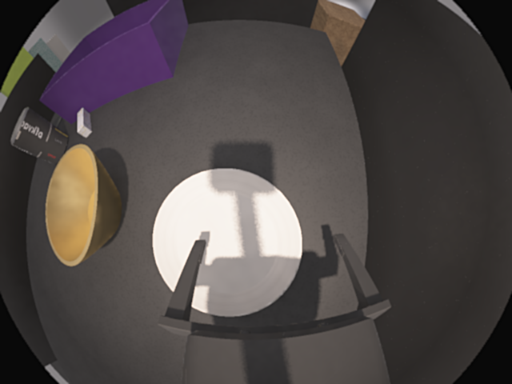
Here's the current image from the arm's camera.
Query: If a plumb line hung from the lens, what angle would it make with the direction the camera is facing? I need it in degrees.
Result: 11°
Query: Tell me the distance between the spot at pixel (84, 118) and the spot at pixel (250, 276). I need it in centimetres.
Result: 34.4 centimetres
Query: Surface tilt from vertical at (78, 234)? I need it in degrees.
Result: 25°
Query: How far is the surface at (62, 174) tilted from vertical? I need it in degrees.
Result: 17°
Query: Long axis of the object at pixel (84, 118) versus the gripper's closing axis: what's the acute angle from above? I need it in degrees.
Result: 53°
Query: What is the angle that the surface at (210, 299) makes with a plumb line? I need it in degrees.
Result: 58°
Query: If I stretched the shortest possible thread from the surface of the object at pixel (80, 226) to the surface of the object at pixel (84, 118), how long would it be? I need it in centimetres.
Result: 9.1 centimetres
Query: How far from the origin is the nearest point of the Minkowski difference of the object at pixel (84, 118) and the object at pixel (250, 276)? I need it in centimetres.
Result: 21.4 centimetres
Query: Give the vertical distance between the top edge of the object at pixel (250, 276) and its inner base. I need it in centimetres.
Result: 1.2 centimetres
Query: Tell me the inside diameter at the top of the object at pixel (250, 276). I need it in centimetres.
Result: 13.4 centimetres
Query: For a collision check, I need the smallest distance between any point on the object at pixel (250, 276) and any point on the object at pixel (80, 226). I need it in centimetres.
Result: 4.7 centimetres
